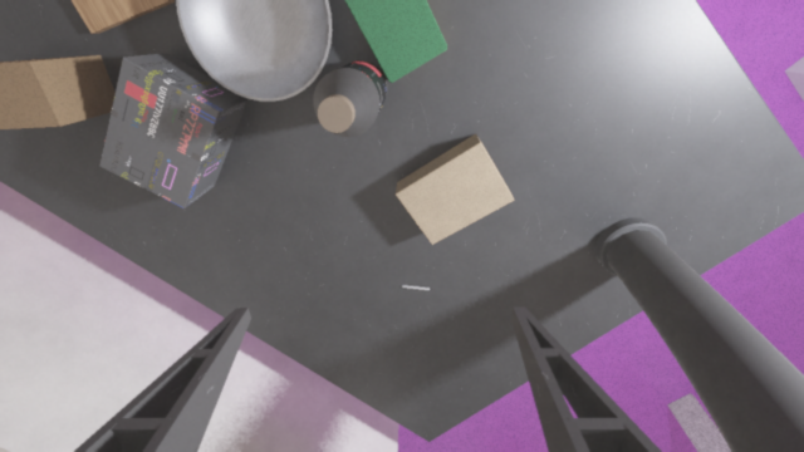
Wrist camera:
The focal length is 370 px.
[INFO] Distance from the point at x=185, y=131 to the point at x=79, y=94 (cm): 13.6
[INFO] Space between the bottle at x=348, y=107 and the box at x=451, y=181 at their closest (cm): 9.5
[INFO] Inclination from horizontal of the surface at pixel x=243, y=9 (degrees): 2
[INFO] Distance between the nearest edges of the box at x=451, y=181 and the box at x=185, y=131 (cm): 21.9
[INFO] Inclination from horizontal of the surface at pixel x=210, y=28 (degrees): 46
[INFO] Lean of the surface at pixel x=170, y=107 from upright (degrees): 90
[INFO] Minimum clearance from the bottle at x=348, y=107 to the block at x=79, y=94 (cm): 28.7
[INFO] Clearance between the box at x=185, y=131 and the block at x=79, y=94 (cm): 3.5
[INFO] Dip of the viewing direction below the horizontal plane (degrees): 62
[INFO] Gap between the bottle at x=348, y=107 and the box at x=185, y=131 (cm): 11.6
